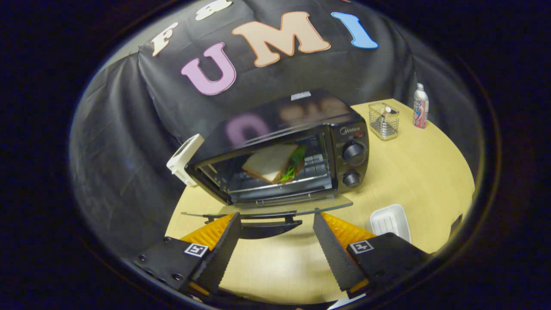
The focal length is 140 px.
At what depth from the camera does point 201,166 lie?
24.6cm

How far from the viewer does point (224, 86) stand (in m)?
0.578

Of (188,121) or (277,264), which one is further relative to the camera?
(188,121)

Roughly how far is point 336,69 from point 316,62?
10.1cm

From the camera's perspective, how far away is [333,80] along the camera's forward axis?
1.684ft

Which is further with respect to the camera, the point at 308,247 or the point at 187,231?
the point at 187,231

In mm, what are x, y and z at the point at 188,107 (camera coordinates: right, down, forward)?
(-540, -366, 659)

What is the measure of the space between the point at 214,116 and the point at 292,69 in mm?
511

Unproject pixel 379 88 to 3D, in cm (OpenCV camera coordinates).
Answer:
(52.5, -43.0, 49.0)

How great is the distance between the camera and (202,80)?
21.38 inches

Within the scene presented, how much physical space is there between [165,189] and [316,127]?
3.347 ft

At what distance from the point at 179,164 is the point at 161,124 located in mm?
592

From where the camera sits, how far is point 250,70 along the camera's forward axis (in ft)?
1.658

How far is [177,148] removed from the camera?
0.847m

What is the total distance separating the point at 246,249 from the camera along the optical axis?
0.256m

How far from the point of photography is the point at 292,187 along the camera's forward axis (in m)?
0.312

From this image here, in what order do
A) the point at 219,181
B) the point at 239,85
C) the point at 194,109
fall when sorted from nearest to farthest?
the point at 219,181 < the point at 239,85 < the point at 194,109

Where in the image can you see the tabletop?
[422,172]
